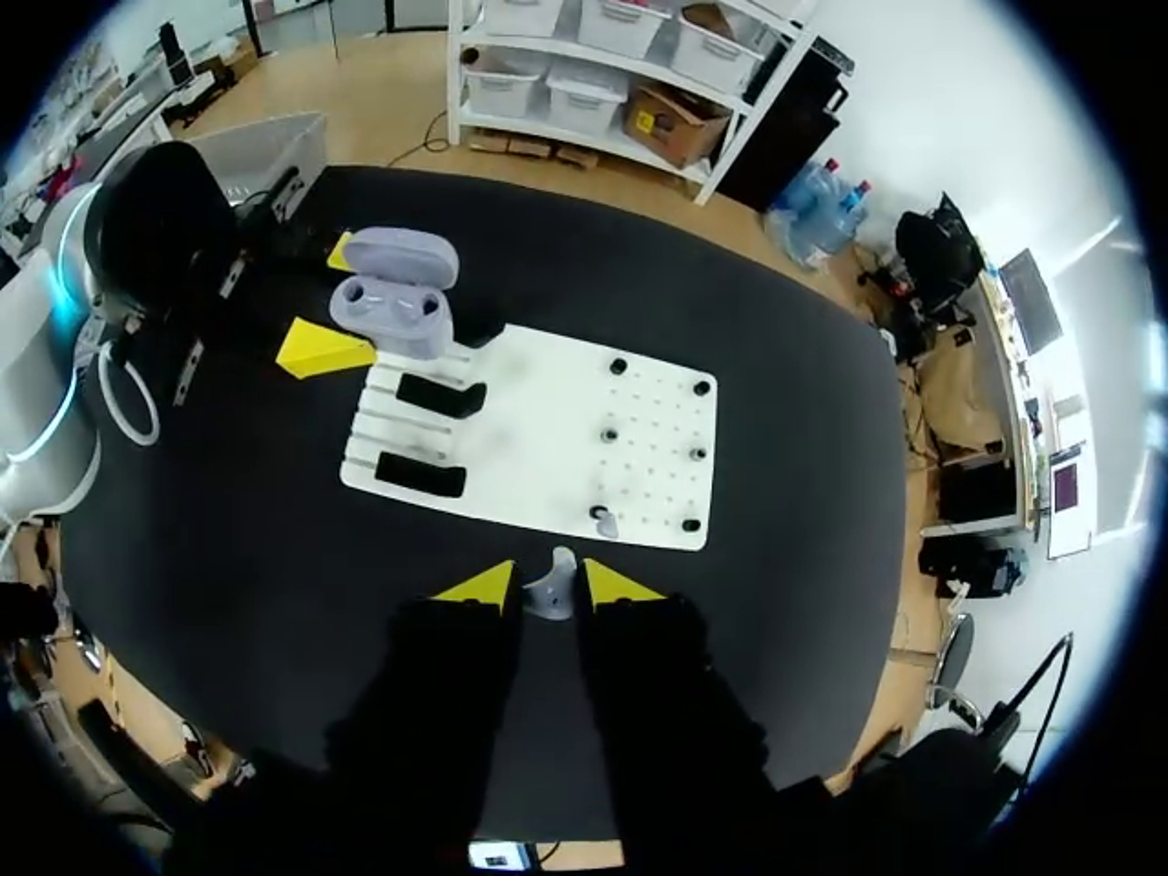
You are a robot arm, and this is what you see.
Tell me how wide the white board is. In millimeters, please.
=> ~157 mm
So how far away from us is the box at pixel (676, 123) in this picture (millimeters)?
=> ~1103 mm
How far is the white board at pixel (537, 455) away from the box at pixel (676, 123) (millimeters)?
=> ~1514 mm
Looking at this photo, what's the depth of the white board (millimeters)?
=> ~291 mm
